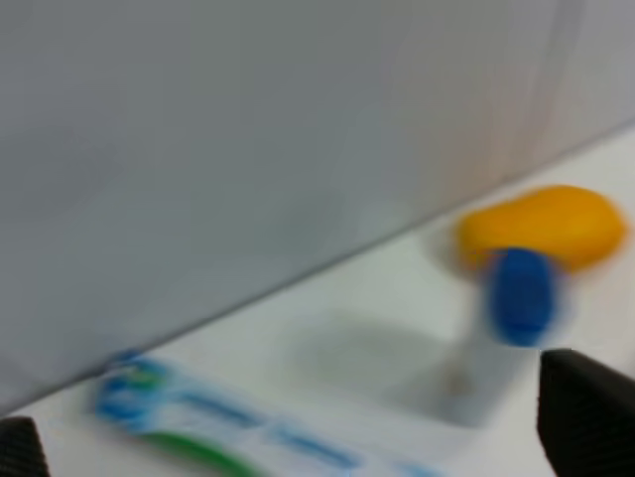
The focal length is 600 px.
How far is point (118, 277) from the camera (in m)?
0.39
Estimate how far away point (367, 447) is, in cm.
38.3
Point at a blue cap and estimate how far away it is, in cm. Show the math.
Pixel: (523, 275)
Edges: (518, 345), (526, 250)
Size in the image = √((526 − 518)² + (345 − 250)²) = 95 px
True size ≈ 5.1 cm
Distance = focal length × true size ÷ size in the image = 600 × 5.1 ÷ 95 = 32.2 cm
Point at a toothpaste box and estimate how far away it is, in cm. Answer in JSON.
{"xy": [192, 417], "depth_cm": 37.6}
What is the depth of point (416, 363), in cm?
41.2
